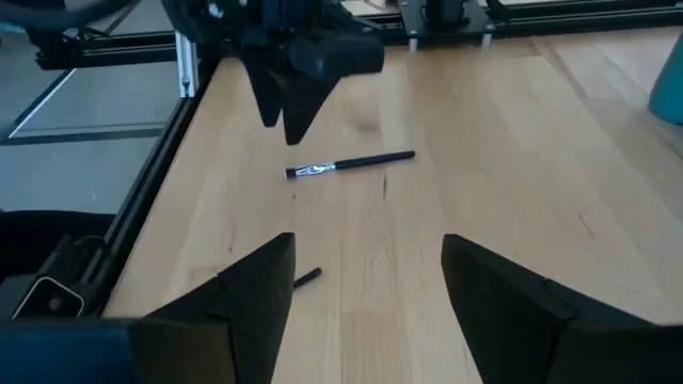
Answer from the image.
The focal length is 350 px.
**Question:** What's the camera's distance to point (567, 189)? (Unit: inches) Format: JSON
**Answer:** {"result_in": 12.5}

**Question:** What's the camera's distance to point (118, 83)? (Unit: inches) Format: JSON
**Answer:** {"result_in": 86.8}

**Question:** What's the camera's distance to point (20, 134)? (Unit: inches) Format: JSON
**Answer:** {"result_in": 75.1}

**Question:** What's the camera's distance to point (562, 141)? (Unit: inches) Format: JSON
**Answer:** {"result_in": 14.2}

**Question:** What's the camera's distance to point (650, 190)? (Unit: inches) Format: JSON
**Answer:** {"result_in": 12.2}

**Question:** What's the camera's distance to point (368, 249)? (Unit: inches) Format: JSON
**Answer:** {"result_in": 11.5}

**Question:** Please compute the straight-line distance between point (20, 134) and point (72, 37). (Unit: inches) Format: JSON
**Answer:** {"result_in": 75.6}

